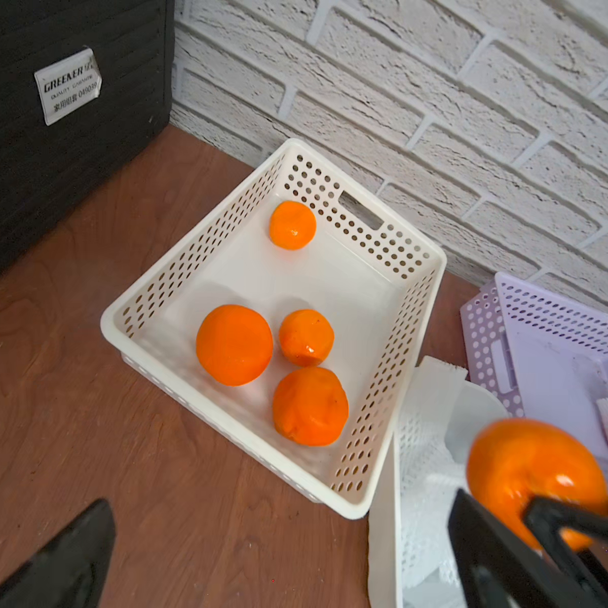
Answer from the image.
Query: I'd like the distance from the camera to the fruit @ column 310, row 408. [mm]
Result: 307
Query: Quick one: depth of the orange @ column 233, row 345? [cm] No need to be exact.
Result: 32
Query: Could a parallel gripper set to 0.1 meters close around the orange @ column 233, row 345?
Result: Yes
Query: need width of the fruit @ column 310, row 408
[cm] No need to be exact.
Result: 7
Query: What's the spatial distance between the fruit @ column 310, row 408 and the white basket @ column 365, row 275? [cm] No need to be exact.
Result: 25
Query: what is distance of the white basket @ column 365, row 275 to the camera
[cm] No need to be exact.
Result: 49
